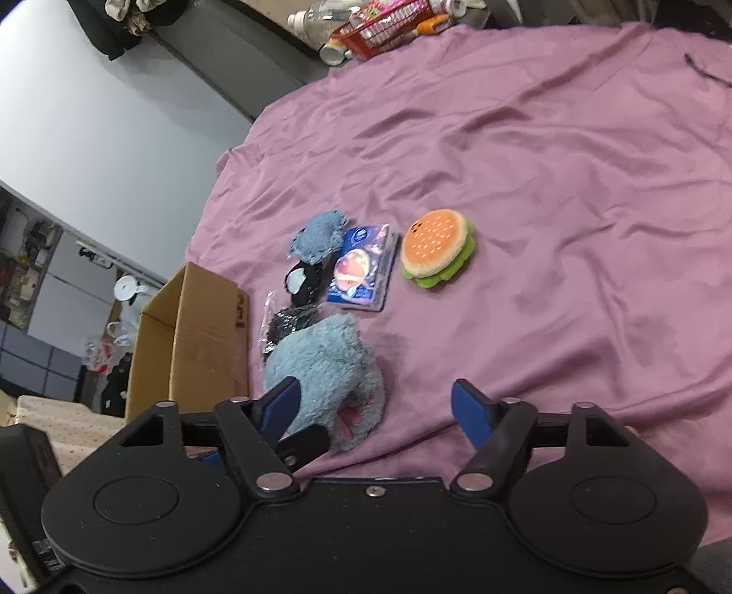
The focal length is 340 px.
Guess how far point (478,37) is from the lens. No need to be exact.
Roughly 0.36 m from the viewpoint.
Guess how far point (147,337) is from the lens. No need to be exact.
Roughly 0.40 m from the viewpoint.
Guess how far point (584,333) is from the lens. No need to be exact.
Roughly 0.18 m from the viewpoint.
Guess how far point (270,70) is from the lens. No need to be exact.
Roughly 1.13 m from the viewpoint.
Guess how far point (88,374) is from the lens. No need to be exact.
Roughly 2.08 m from the viewpoint.
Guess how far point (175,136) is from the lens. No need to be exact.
Roughly 1.21 m from the viewpoint.
